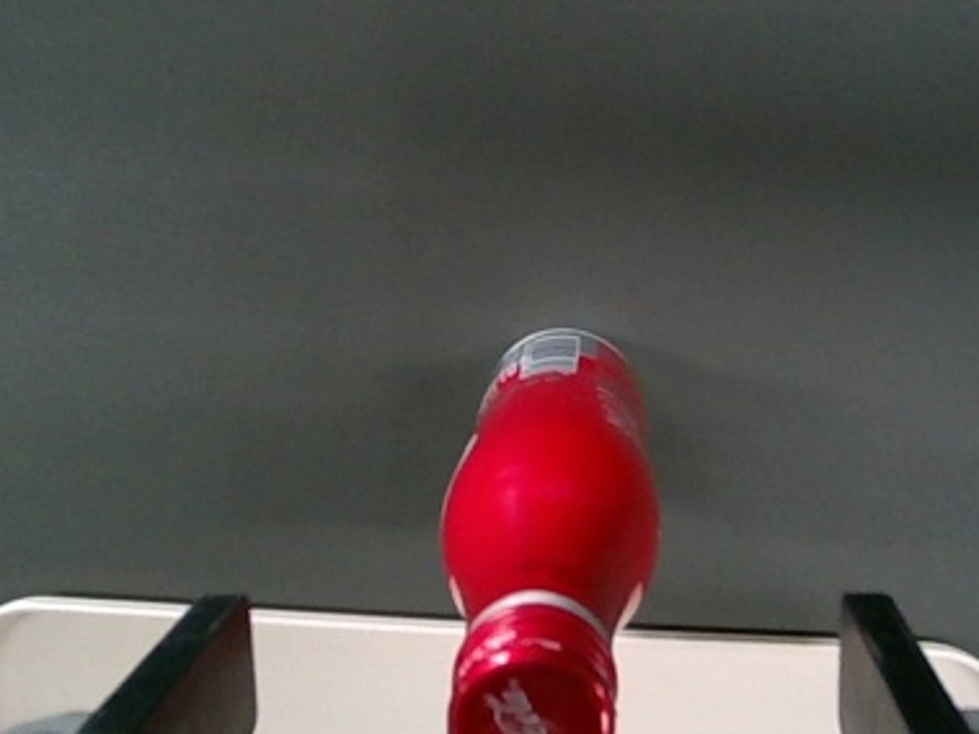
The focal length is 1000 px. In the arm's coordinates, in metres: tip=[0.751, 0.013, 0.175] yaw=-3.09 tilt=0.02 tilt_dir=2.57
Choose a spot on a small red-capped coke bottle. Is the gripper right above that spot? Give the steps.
Small red-capped coke bottle: pixel (548, 507)
Where the gripper would land: (547, 500)
Offset right in the image ≈ 0.000 m
Offset up in the image ≈ -0.002 m
Image right, in the arm's axes = (cos(yaw), sin(yaw)) = (cos(-3.09), sin(-3.09)) = (-0.999, -0.052)
Image up, in the arm's axes = (-sin(yaw), cos(yaw)) = (0.052, -0.999)
Move = offset right × image right + offset up × image up = 0.000 × (-0.999, -0.052) + (-0.002) × (0.052, -0.999) = (0.000, 0.002) m
Goal = tip + move = (0.751, 0.013) + (0.000, 0.002) = (0.751, 0.015) m
Length of the move = √(0.000² + 0.002²) = 0.002 m
Lined up (within 0.02 m)? 0.002 < 0.02, so yes
